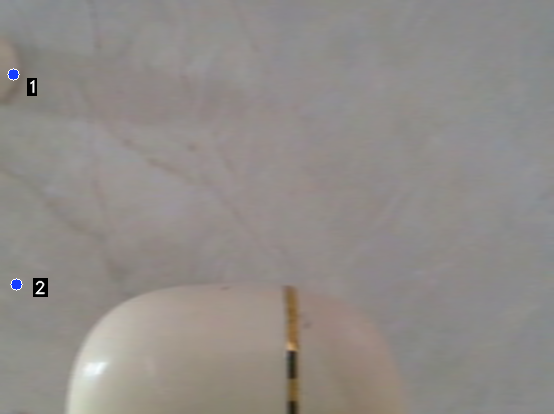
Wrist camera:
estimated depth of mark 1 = 156mm.
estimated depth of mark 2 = 153mm.
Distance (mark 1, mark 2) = 58mm.
